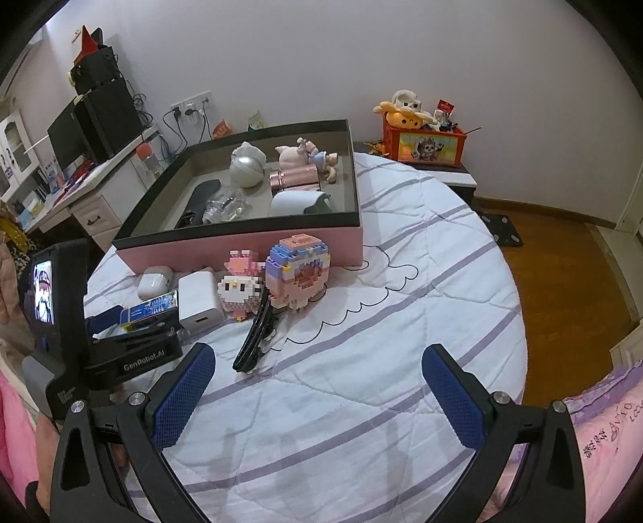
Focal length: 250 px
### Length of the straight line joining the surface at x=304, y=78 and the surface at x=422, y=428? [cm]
Just about 118.5 centimetres.

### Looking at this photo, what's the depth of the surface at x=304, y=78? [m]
About 0.821 metres.

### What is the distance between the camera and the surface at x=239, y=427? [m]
Roughly 0.148 metres from the viewpoint.

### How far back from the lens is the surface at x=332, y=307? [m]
About 0.201 metres from the camera.

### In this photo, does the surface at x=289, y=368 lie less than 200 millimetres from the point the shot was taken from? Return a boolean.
True

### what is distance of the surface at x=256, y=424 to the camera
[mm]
149 millimetres.

